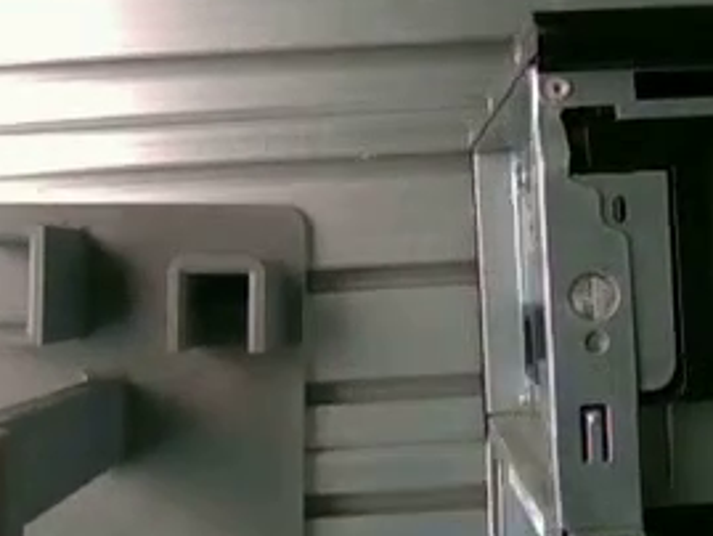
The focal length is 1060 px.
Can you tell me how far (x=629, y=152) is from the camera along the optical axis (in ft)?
0.675

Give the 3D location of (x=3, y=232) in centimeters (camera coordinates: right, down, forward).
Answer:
(-11.1, -1.1, 33.9)

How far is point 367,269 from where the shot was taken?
1.233ft

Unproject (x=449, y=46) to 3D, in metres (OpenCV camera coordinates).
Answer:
(0.033, -0.079, 0.374)

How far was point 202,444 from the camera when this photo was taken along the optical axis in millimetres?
371

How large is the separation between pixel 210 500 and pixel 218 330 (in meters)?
0.061

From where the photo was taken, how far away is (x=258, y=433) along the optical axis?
0.370 metres

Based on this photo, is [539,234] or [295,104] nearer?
[539,234]

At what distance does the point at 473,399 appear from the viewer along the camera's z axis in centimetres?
37.4

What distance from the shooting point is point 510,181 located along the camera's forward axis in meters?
0.362

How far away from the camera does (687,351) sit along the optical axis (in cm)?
20.5

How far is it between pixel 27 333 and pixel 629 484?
0.779ft

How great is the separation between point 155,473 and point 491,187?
0.503 feet

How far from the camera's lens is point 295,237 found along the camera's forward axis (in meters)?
0.372

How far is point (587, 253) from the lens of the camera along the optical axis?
0.203 metres

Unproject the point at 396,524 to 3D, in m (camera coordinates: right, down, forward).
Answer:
(0.014, 0.090, 0.374)

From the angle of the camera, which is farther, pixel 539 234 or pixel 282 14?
pixel 282 14

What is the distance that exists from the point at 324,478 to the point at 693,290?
0.200 metres

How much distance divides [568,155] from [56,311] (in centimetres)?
20.1

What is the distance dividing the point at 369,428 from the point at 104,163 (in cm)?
13.3

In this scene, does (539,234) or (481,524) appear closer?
(539,234)
